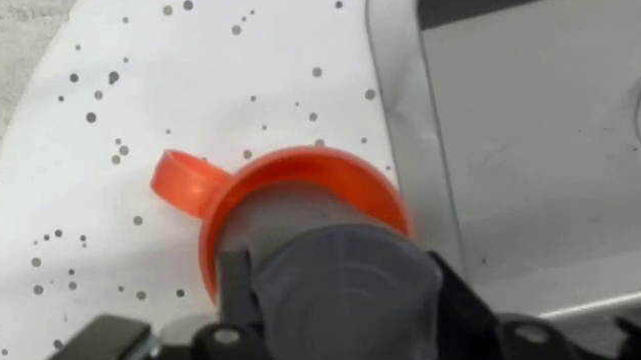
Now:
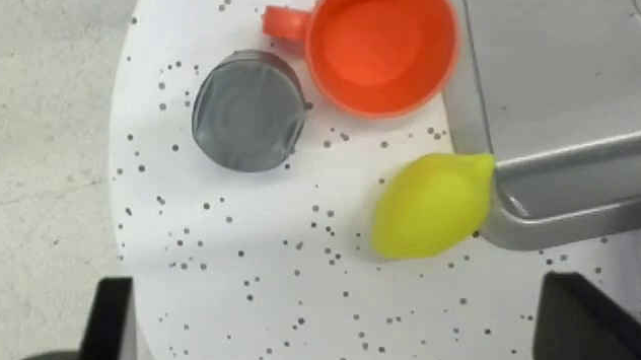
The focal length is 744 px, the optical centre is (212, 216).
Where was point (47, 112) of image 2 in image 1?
out of view
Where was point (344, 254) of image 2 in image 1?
out of view
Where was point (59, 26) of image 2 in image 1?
out of view
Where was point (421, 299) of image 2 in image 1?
out of view
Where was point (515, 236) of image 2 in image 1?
out of view
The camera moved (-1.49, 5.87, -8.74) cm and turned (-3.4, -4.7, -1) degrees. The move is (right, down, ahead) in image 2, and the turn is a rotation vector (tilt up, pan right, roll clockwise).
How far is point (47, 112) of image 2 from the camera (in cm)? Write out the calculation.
In image 1: out of view, so can't triangulate
Estimated depth ≈ 93.2 cm
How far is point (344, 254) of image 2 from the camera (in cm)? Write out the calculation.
In image 1: out of view, so can't triangulate
Estimated depth ≈ 34.8 cm
